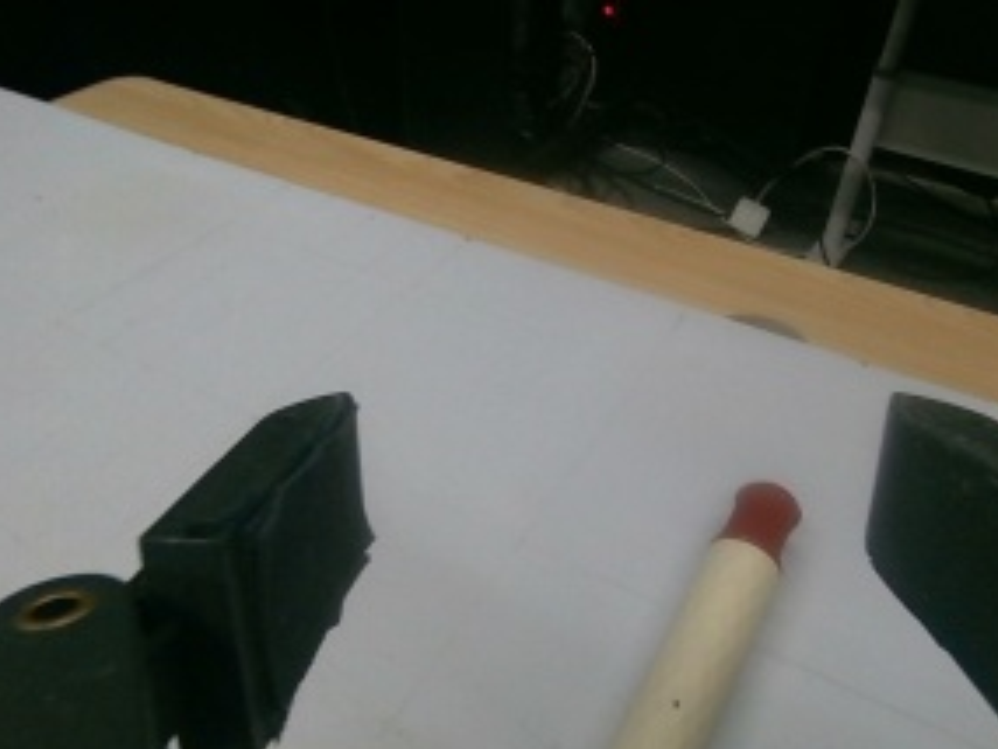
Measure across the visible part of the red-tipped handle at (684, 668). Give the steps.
Physical size ≈ 2.2 cm
Endpoints: (655, 654), (731, 691)
Apparent size = √((731 − 655)² + (691 − 654)²) = 85 px
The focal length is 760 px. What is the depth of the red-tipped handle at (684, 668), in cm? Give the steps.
Distance from the camera = focal length × physical size / apparent size = 760 × 2.2 / 85 = 19.7 cm
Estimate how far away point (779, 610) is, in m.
0.237
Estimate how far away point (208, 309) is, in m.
0.345
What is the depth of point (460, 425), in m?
0.294
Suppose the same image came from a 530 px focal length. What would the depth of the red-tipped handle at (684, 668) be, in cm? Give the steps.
Distance from the camera = focal length × physical size / apparent size = 530 × 2.2 / 85 = 13.7 cm
